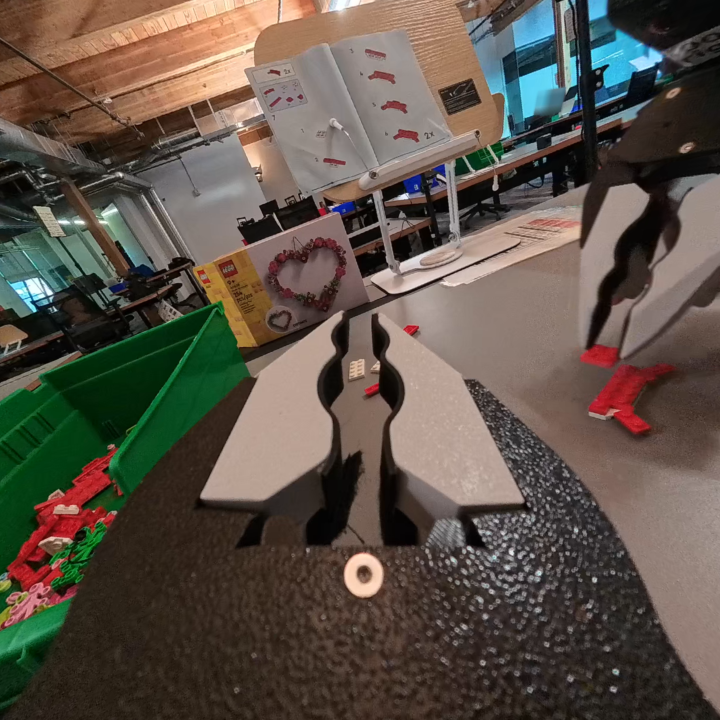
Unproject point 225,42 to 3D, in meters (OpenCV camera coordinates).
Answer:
(-1.804, -4.255, 4.202)

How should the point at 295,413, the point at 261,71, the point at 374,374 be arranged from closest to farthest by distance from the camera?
the point at 295,413
the point at 374,374
the point at 261,71

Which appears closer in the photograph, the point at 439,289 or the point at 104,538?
the point at 104,538

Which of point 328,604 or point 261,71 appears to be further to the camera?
point 261,71

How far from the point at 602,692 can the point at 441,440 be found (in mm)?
43

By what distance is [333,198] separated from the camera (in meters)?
0.444

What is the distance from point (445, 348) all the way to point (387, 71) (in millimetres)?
420

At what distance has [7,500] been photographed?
27.0 cm

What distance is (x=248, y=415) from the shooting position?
3.29 inches

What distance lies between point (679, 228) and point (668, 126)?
0.064 metres

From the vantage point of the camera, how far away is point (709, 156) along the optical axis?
163 mm

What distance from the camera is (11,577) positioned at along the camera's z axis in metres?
0.239

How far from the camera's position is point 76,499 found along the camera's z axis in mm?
292

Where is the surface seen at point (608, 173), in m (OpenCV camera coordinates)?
(0.158, -0.119, 0.203)

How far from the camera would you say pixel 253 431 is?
3.11 inches

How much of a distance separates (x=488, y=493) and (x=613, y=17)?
217 millimetres

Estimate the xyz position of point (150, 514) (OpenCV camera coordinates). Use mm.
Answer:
(-39, 29, 62)

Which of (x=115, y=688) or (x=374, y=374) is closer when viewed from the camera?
(x=115, y=688)

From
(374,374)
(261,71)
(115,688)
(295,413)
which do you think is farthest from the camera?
(261,71)

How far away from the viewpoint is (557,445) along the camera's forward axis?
187 mm

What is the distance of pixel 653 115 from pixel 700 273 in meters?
0.106

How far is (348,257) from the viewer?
478 mm

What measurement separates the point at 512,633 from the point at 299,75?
22.28 inches
